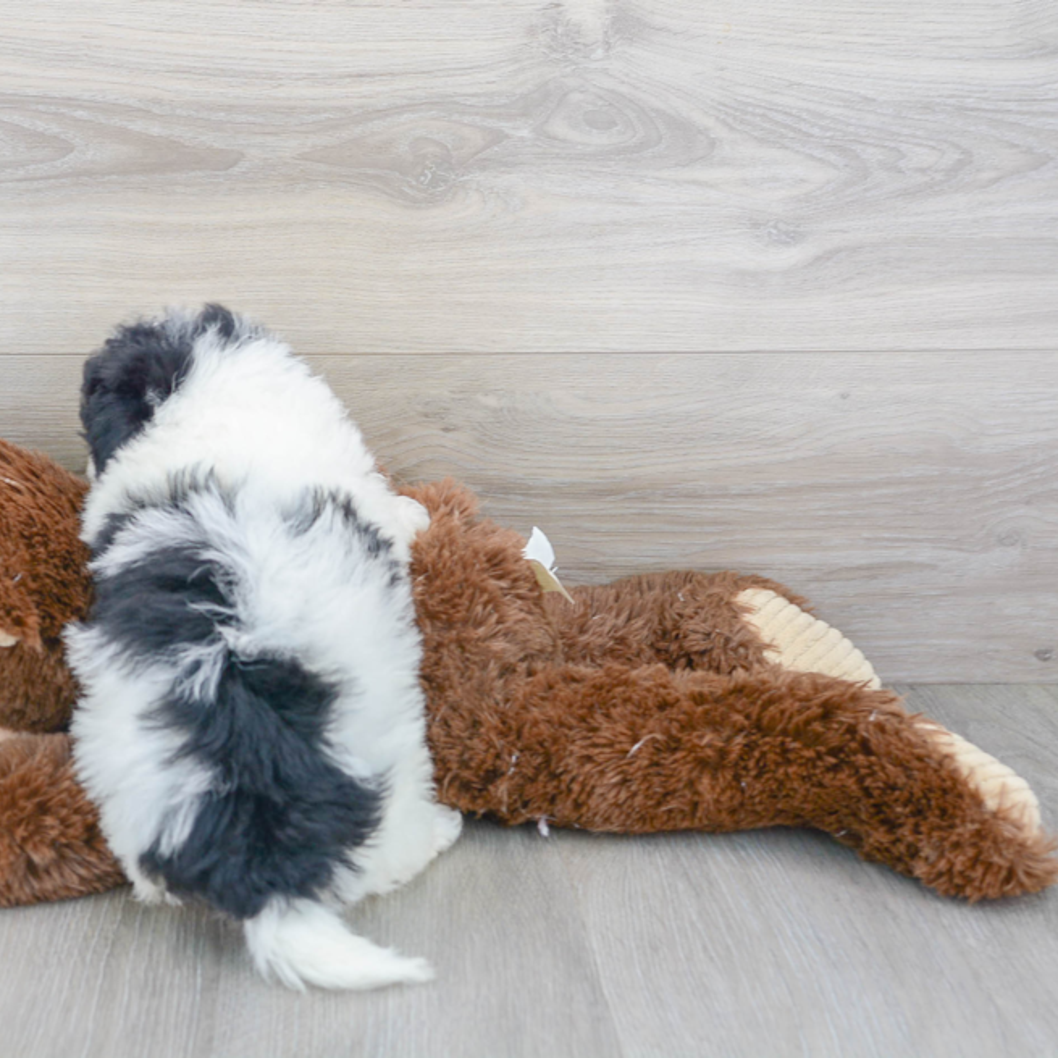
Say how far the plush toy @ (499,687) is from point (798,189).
around 0.341 meters
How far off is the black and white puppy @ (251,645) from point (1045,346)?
around 0.530 meters
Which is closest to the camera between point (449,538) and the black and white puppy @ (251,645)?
the black and white puppy @ (251,645)
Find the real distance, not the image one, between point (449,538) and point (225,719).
around 0.182 meters
